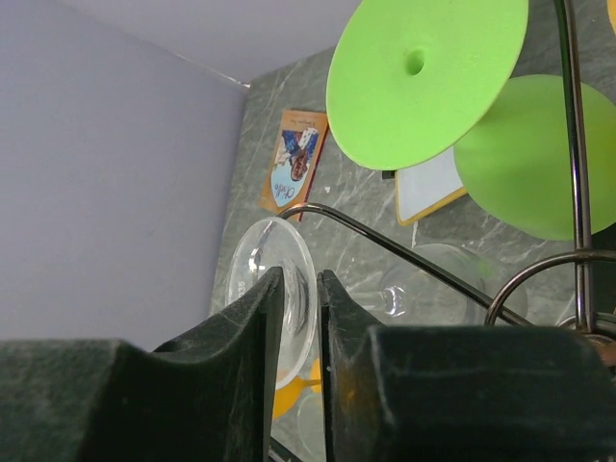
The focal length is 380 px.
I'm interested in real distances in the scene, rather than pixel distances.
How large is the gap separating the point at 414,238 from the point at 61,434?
498 mm

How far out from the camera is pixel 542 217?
0.188 metres

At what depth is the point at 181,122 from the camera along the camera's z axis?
82.6 centimetres

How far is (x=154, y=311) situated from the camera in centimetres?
81.1

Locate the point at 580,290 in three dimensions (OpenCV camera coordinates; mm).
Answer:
(71, 17, 101)

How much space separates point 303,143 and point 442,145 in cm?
60.2

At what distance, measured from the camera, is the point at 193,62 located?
0.830 meters

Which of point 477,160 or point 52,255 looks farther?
point 52,255

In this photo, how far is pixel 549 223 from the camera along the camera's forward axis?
0.628 ft

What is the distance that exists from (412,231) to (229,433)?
1.534 ft

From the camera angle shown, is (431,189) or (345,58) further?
(431,189)

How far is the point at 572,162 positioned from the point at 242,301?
0.100 metres

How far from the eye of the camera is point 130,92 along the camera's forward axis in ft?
2.471

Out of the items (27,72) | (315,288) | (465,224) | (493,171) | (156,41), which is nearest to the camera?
(315,288)

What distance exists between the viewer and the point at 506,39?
101 millimetres

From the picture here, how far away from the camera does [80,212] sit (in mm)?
706

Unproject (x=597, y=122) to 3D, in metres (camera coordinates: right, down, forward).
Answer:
(0.133, -0.050, 0.176)
